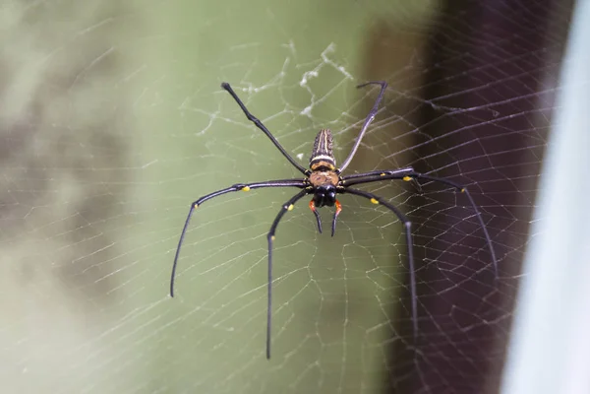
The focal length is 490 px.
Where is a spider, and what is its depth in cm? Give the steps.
Pixel: (326, 193)
Endpoints: (194, 202), (474, 202)
Apparent size = 474 − 194 = 280 px
Actual size ≈ 13.0 cm
Depth = focal length × actual size ÷ apparent size = 490 × 13.0 ÷ 280 = 22.8 cm
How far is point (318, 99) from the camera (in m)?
0.288
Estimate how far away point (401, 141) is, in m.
0.272
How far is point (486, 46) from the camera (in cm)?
25.5
